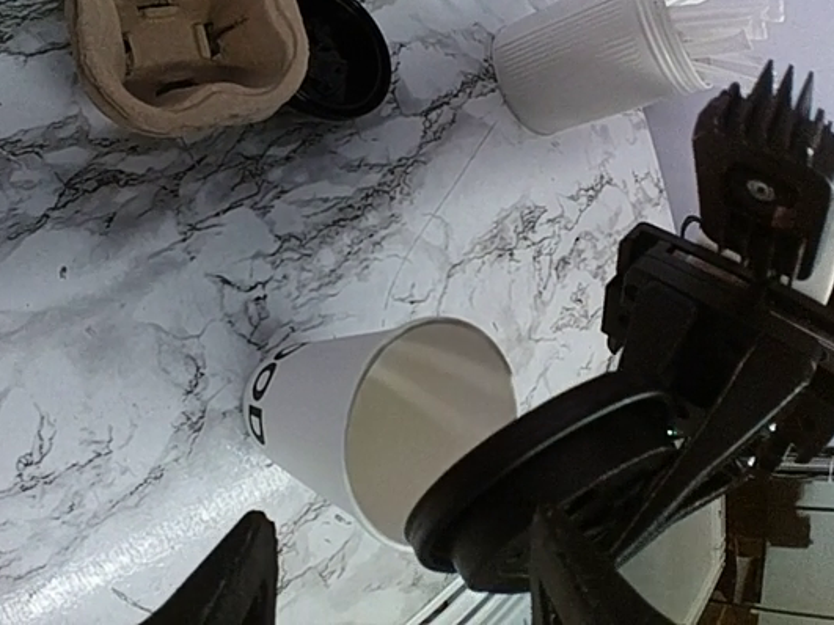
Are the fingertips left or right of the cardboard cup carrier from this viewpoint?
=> Right
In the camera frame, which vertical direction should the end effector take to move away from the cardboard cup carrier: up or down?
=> Down
